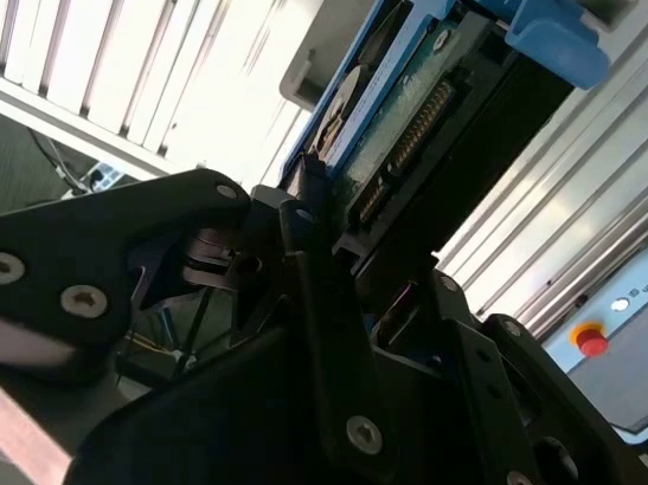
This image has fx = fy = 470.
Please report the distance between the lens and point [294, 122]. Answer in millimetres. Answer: 444mm
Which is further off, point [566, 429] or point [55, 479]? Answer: Point [566, 429]
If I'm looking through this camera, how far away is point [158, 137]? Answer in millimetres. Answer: 456mm
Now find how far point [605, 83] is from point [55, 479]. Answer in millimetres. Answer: 488mm
